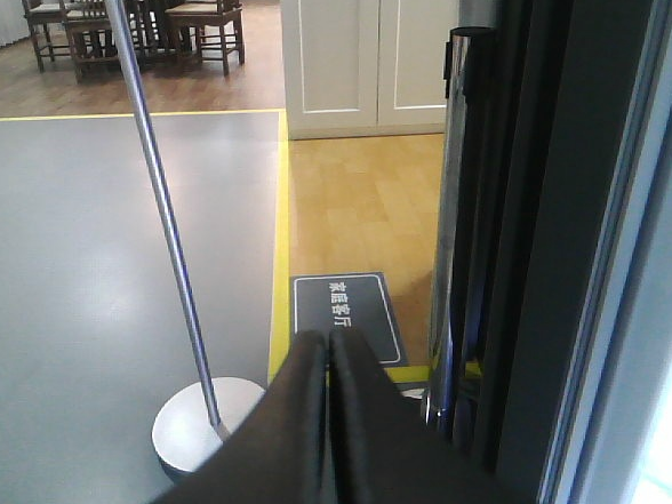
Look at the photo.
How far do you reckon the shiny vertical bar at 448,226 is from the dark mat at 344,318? The real-world distance between the shiny vertical bar at 448,226 and the dark mat at 344,318 is approximately 2.4 ft.
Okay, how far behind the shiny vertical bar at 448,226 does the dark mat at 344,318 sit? The distance from the camera to the dark mat at 344,318 minus the distance to the shiny vertical bar at 448,226 comes out to 2.2 ft.
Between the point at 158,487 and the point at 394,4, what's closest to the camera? Of the two, the point at 158,487 and the point at 394,4, the one nearest the camera is the point at 158,487.
